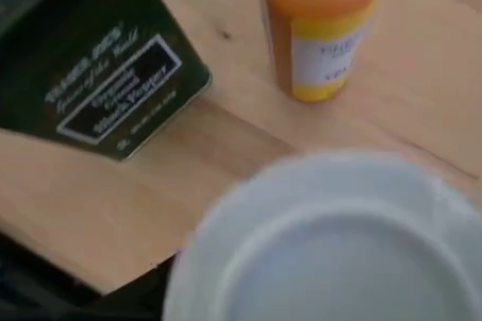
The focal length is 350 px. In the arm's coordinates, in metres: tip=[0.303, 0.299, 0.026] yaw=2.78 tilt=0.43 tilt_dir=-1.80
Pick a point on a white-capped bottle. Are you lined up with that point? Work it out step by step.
White-capped bottle: pixel (347, 270)
Spot straight below the gripper: (320, 240)
Offset right in the image ≈ 0.004 m
Offset up in the image ≈ -0.002 m
Image right, in the arm's axes = (cos(yaw), sin(yaw)) = (cos(2.78), sin(2.78)) = (-0.935, 0.354)
Image up, in the arm's axes = (-sin(yaw), cos(yaw)) = (-0.354, -0.935)
Move = offset right × image right + offset up × image up = 0.004 × (-0.935, 0.354) + (-0.002) × (-0.354, -0.935) = (-0.003, 0.003) m
New position = tip + move = (0.303, 0.299) + (-0.003, 0.003) = (0.300, 0.302) m
Length of the move = √((-0.003)² + 0.003²) = 0.004 m
Lined up (within 0.02 m)? 0.004 < 0.02, so yes
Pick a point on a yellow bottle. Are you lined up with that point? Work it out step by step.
Yellow bottle: pixel (319, 40)
Spot straight below the gripper: (320, 240)
Offset right in the image ≈ 0.000 m
Offset up in the image ≈ 0.058 m
Image right, in the arm's axes = (cos(yaw), sin(yaw)) = (cos(2.78), sin(2.78)) = (-0.935, 0.354)
Image up, in the arm's axes = (-sin(yaw), cos(yaw)) = (-0.354, -0.935)
Move = offset right × image right + offset up × image up = 0.000 × (-0.935, 0.354) + 0.058 × (-0.354, -0.935) = (-0.021, -0.054) m
New position = tip + move = (0.303, 0.299) + (-0.021, -0.054) = (0.282, 0.245) m
Length of the move = √((-0.021)² + (-0.054)²) = 0.058 m
Lined up (within 0.02 m)? 0.058 ≥ 0.02, so no
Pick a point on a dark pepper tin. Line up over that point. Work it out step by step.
Dark pepper tin: pixel (75, 66)
Spot straight below the gripper: (320, 240)
Offset right in the image ≈ -0.065 m
Offset up in the image ≈ 0.047 m
Image right, in the arm's axes = (cos(yaw), sin(yaw)) = (cos(2.78), sin(2.78)) = (-0.935, 0.354)
Image up, in the arm's axes = (-sin(yaw), cos(yaw)) = (-0.354, -0.935)
Move = offset right × image right + offset up × image up = -0.065 × (-0.935, 0.354) + 0.047 × (-0.354, -0.935) = (0.044, -0.067) m
New position = tip + move = (0.303, 0.299) + (0.044, -0.067) = (0.347, 0.232) m
Length of the move = √(0.044² + (-0.067)²) = 0.080 m
Already lined up (within 0.02 m)? 0.080 ≥ 0.02, so no
